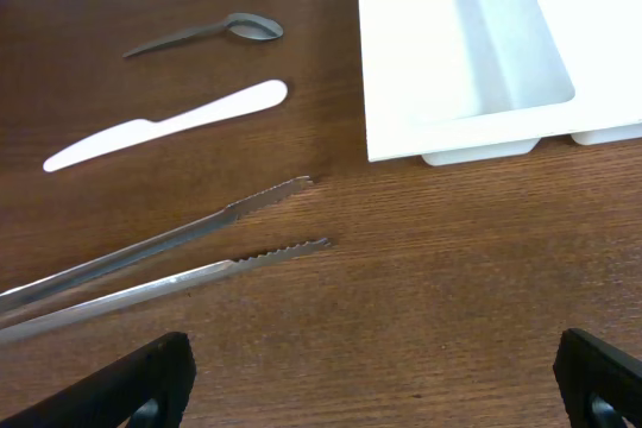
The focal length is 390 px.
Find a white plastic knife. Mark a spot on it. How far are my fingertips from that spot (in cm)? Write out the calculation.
Where the fingertips would meet: at (373, 351), depth ≈ 9.5 cm
White plastic knife: at (255, 99), depth ≈ 25.6 cm
Forward = object depth − fingertip depth = 25.6 − 9.5 = 16.1 cm
Right of the fingertips ≈ -8.0 cm
Down from the fingertips ≈ -11.1 cm
Straight-line distance = √(forward² + right² + down²) = √(16.1² + (-8.0)² + (-11.1)²) = 21.1 cm
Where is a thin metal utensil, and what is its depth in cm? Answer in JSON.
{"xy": [221, 269], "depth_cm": 20.3}
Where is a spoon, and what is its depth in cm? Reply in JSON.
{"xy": [250, 25], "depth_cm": 29.0}
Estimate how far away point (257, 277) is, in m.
0.199
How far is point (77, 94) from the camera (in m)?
0.296
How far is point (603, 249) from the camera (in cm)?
17.7
